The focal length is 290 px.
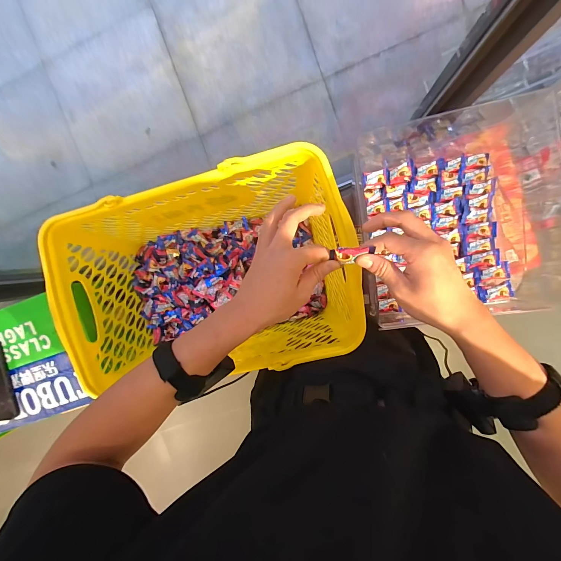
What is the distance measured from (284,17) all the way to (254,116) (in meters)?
0.388

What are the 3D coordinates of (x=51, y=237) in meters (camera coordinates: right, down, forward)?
(-0.362, -0.067, 0.460)

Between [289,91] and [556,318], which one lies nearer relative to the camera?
[289,91]

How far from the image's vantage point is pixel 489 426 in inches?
12.89

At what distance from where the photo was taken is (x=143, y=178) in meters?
1.392

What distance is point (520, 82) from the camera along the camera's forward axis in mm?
1077

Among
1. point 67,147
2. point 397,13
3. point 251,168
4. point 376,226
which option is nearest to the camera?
point 376,226

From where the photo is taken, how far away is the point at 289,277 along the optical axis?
0.307 meters

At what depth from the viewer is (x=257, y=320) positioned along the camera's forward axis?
30.3 centimetres

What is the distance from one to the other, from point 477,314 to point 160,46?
168.6cm

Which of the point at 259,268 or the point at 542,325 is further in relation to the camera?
the point at 542,325

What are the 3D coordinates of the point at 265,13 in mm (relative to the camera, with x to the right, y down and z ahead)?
(-62, -1107, 1263)

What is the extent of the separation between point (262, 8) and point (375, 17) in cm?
46.8

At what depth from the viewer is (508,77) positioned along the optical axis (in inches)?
41.57

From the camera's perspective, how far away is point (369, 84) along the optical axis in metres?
1.234

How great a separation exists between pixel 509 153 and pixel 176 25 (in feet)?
4.675

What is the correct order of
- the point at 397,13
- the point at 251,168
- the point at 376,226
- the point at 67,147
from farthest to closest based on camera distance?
1. the point at 67,147
2. the point at 397,13
3. the point at 251,168
4. the point at 376,226

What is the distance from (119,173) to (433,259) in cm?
152.0

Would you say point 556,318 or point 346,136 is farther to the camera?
point 556,318

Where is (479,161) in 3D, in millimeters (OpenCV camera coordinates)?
(341, -203, 507)

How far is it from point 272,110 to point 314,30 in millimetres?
347

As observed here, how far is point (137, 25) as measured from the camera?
135.8cm

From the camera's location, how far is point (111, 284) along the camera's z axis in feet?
1.856
